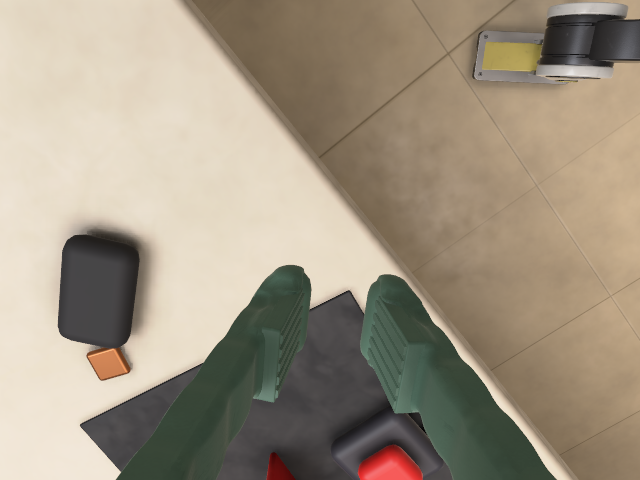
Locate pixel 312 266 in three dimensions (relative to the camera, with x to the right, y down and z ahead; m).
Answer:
(-0.007, 0.024, 0.433)

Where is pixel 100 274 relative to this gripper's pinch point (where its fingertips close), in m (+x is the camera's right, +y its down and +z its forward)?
(-0.194, 0.003, 0.230)

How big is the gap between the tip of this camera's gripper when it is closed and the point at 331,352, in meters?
0.296

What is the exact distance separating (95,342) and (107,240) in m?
0.096

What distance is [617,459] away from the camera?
4.881 feet

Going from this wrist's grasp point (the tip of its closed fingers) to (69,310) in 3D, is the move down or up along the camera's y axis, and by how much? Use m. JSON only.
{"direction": "down", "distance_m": 0.036}

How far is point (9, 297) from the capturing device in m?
0.446

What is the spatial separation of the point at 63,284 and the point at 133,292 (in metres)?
0.058

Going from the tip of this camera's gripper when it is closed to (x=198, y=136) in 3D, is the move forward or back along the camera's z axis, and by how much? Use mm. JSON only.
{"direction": "forward", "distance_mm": 220}

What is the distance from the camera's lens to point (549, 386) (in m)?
1.399

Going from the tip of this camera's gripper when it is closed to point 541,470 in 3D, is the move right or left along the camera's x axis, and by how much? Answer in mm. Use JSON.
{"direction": "right", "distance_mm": 40}

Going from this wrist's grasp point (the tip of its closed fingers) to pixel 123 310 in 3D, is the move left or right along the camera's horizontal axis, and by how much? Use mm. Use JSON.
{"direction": "left", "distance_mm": 181}

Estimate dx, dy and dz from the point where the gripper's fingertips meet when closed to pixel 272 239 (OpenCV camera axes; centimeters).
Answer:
(-4.9, -2.7, 24.9)

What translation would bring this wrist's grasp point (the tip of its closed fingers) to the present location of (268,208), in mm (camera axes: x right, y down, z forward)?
(-51, -54, 240)

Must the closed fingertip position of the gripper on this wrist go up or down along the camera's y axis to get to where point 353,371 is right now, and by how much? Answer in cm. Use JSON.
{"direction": "down", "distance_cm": 10.4}

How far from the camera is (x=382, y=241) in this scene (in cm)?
44.1

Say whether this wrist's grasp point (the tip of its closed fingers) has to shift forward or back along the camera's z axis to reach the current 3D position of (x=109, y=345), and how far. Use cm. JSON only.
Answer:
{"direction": "forward", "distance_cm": 25.5}

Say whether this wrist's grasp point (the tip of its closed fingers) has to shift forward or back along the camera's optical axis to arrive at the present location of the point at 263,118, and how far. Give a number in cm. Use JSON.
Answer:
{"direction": "forward", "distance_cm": 21.4}

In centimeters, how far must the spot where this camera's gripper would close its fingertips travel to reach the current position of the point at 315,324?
27.9
